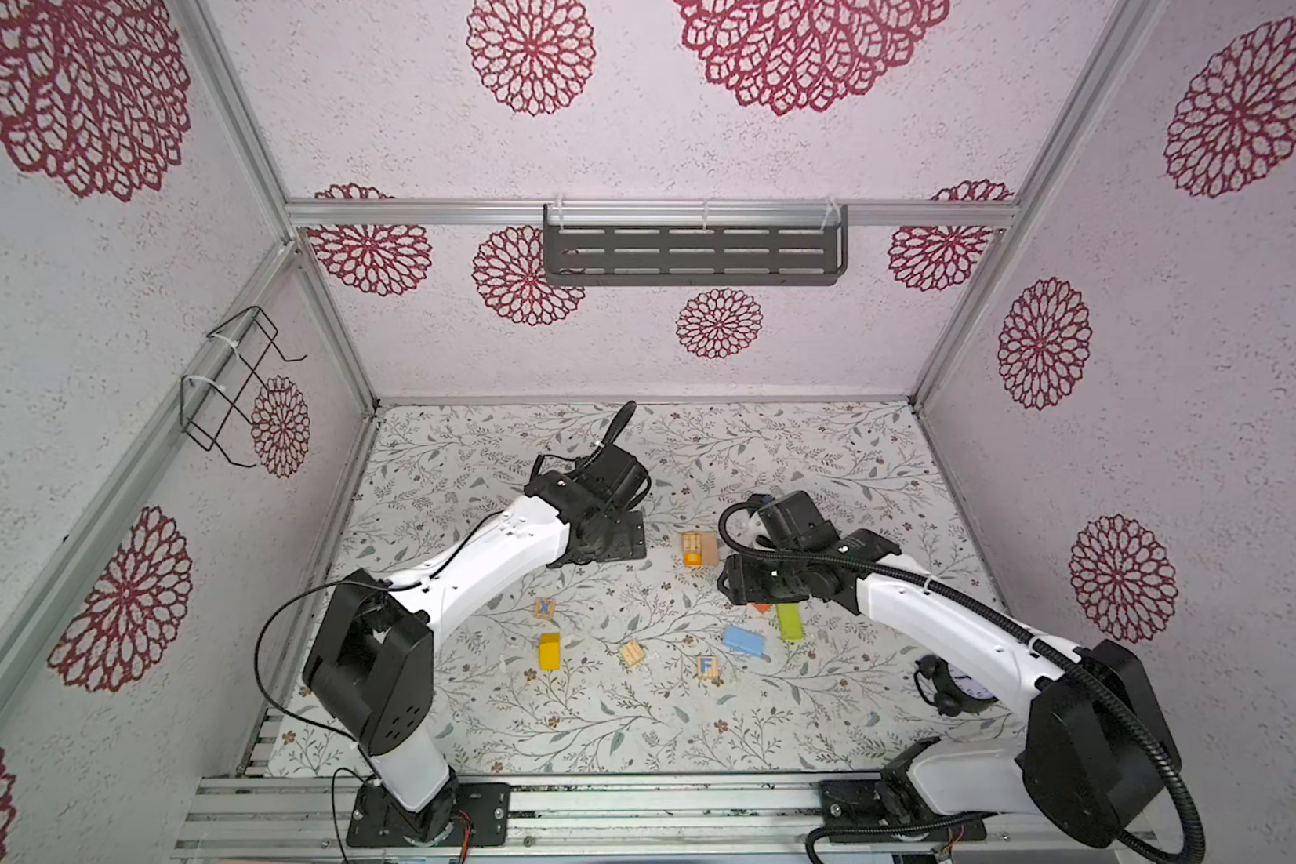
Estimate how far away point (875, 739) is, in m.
0.82
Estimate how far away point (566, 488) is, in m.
0.62
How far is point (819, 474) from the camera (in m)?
1.12
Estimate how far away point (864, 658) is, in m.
0.89
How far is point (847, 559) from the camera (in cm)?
60.3
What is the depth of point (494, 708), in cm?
84.4
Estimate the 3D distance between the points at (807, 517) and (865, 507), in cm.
46.3
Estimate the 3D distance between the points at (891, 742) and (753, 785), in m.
0.21
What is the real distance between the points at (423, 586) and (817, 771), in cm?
62.3
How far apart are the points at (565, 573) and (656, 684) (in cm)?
23.6
